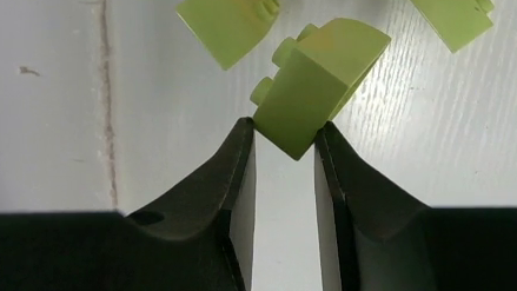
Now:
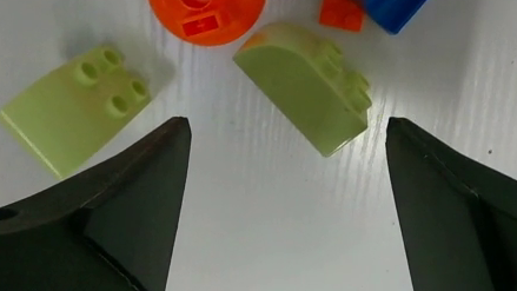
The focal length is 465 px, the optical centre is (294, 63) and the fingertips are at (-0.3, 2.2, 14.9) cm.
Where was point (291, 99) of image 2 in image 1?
[429, 0]
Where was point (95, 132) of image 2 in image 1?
[251, 31]
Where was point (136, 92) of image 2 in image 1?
[273, 2]
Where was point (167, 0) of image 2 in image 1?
out of view
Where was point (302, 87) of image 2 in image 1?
out of view
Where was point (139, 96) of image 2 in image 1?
[275, 6]
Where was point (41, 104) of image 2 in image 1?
[208, 3]
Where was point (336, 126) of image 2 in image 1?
[465, 23]
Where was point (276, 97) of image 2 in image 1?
out of view
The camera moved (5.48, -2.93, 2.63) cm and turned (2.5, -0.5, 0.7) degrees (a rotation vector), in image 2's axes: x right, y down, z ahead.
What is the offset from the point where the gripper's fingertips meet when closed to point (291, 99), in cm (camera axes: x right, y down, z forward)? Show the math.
Match in image 1: (429, 0)
Lens distortion: small
With the camera's turn undone = (429, 0) rotated by (-2.5, 0.5, -0.7) degrees = (432, 19)
Parallax in x = 432 - 291 = 141 px
Pixels from centre = 432 - 294 = 138 px
Depth = (focal length * move right - pixels from centre * move ahead) / parallax = (465 * 5.48 - 138 * 2.63) / 141 = (2548.2 - 362.94) / 141 = 2185.26 / 141 = 15.5 cm
Right of the camera = (x - centre x) * depth / focal length = (291 - 294) * 15.5 / 465 = -0.1 cm
Down from the camera = (y - centre y) * depth / focal length = (99 - 63) * 15.5 / 465 = 1.2 cm
Offset = (right, down, depth) - fingertips = (-0.1, 1.2, 15.5) - (-0.3, 2.2, 14.9) = (0.2, -1.0, 0.6) cm
Between the fingers? maybe
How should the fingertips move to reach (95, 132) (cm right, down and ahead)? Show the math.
Match in image 1: (251, 31)
Lens distortion: small
With the camera's turn undone = (251, 31) rotated by (-2.5, 0.5, -0.7) degrees = (255, 52)
Parallax in x = 255 - 95 = 160 px
Pixels from centre = 255 - 294 = -39 px
Depth = (focal length * move right - pixels from centre * move ahead) / parallax = (465 * 5.48 - (-39) * 2.63) / 160 = (2548.2 - (-102.57)) / 160 = 2650.77 / 160 = 16.6 cm
Right of the camera = (x - centre x) * depth / focal length = (95 - 294) * 16.6 / 465 = -7.1 cm
Down from the camera = (y - centre y) * depth / focal length = (132 - 63) * 16.6 / 465 = 2.5 cm
Offset = (right, down, depth) - fingertips = (-7.1, 2.5, 16.6) - (-0.3, 2.2, 14.9) = (-6.8, 0.3, 1.7) cm
Between the fingers? no
